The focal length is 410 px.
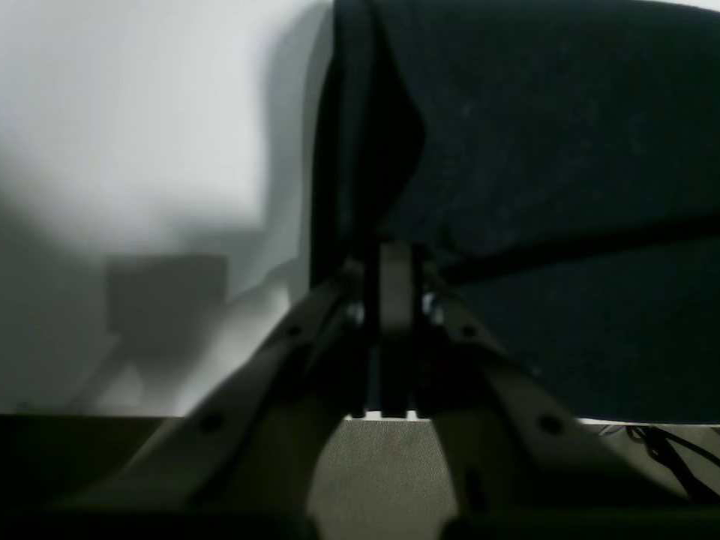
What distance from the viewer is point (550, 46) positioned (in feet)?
0.460

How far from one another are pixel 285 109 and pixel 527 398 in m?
0.136

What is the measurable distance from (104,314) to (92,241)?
0.104ft

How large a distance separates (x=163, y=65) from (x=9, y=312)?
0.123m

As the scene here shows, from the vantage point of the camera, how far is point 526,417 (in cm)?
6.1

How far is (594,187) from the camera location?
0.150 metres

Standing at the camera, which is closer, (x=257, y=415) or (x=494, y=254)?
(x=257, y=415)

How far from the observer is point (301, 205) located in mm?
167

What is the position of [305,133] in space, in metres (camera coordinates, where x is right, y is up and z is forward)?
(-0.020, 0.052, 0.156)

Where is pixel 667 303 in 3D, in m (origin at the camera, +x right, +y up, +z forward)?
(0.126, -0.014, 0.159)

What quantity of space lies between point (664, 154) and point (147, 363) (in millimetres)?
230

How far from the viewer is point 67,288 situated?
177 mm

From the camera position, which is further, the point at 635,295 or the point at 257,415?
the point at 635,295

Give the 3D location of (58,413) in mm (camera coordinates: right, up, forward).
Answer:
(-136, -65, 191)

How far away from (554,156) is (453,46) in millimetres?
54

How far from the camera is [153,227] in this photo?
0.170m

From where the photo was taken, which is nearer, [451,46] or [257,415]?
[257,415]

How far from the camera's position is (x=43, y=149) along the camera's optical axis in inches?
6.39

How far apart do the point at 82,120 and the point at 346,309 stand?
137mm

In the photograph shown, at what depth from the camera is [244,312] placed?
0.180 meters

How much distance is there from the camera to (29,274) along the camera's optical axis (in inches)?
6.91
